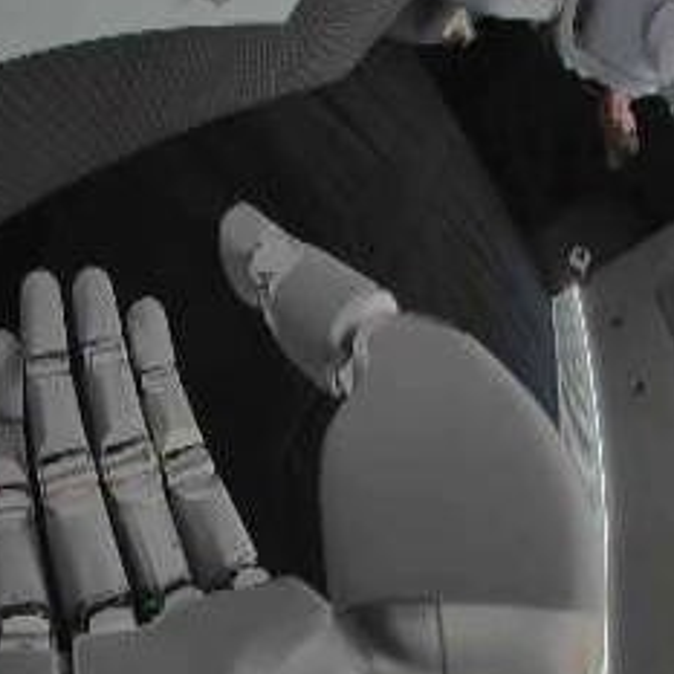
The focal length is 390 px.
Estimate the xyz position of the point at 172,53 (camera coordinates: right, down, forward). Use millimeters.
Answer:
(-120, -178, 253)

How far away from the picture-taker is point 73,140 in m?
0.225

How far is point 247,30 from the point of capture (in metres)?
0.321

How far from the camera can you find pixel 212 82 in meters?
0.351

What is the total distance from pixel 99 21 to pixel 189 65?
0.435ft

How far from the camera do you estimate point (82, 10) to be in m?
0.146

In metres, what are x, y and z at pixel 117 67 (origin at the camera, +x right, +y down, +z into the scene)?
(-0.141, -0.148, 0.210)

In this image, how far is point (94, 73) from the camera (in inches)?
7.63

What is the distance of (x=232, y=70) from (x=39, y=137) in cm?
23.4

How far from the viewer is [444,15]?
1.436 meters

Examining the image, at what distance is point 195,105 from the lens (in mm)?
360

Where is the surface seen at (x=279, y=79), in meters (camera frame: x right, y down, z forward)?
(-0.074, -0.296, 0.509)

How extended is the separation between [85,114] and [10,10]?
114 millimetres

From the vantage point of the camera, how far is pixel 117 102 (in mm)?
239

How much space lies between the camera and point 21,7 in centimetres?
11.2
